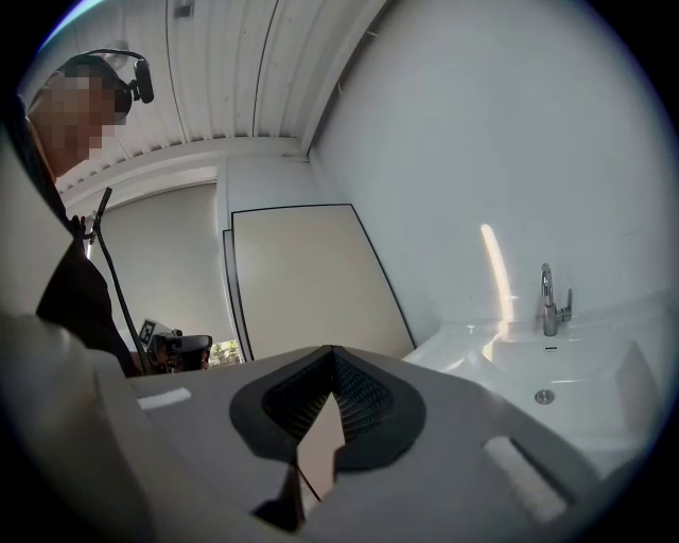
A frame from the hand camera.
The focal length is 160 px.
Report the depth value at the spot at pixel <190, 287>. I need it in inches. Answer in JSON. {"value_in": 45.3}
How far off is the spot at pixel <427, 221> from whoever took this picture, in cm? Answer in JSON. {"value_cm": 76.0}
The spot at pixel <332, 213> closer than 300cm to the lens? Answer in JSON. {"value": true}
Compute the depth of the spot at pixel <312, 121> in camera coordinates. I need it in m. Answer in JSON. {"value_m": 1.260}
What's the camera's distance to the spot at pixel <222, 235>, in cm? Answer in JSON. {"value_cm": 120.2}
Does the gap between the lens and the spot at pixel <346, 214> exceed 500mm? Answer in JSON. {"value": true}
